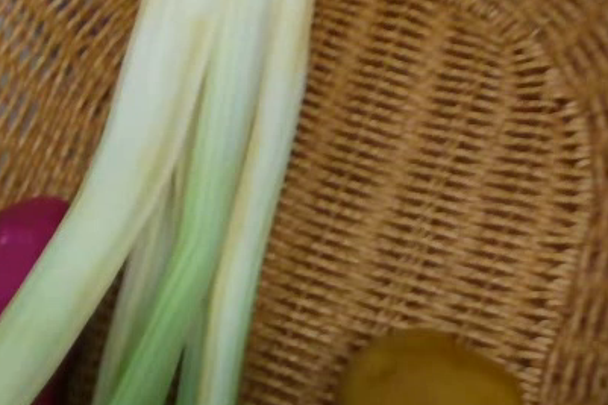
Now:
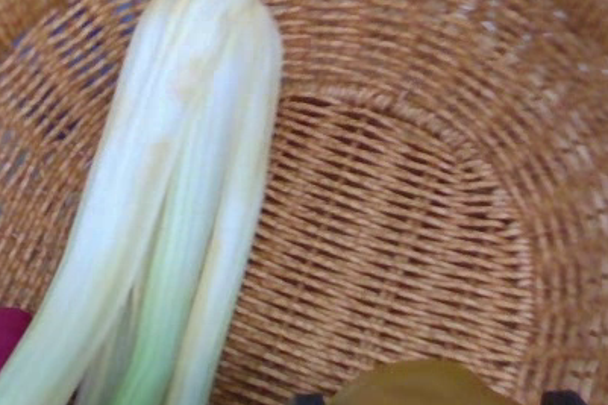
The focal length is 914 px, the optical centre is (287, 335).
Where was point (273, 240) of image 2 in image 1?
[317, 130]
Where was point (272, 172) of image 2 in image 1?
[312, 62]
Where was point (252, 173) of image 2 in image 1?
[294, 55]
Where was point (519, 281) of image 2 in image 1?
[576, 164]
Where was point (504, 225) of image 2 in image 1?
[559, 105]
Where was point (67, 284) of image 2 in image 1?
[108, 162]
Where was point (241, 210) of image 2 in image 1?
[284, 93]
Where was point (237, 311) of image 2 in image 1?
[280, 204]
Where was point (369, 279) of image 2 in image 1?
[416, 167]
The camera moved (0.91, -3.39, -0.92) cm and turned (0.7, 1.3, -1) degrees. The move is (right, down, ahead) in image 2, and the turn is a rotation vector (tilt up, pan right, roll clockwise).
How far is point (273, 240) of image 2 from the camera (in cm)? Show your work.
In image 1: (317, 130)
Lens distortion: small
Corrected for the turn = (317, 130) rotated by (-0.7, -1.3, 1) degrees = (300, 142)
Shift in y = 142 − 240 = -98 px
Pixels from centre = 142 − 335 = -193 px
Depth = (focal length × move down − pixels from centre × move ahead) / shift = (914 × (-3.39) − (-193) × (-0.92)) / (-98) = (-3098.46 − 177.56) / (-98) = -3276.02 / (-98) = 33.4 cm
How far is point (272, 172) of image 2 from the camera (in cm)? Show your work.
In image 1: (312, 62)
Lens distortion: small
Corrected for the turn = (312, 62) rotated by (-0.7, -1.3, 1) degrees = (296, 75)
Shift in y = 75 − 172 = -97 px
Pixels from centre = 75 − 335 = -260 px
Depth = (focal length × move down − pixels from centre × move ahead) / shift = (914 × (-3.39) − (-260) × (-0.92)) / (-97) = (-3098.46 − 239.2) / (-97) = -3337.66 / (-97) = 34.4 cm
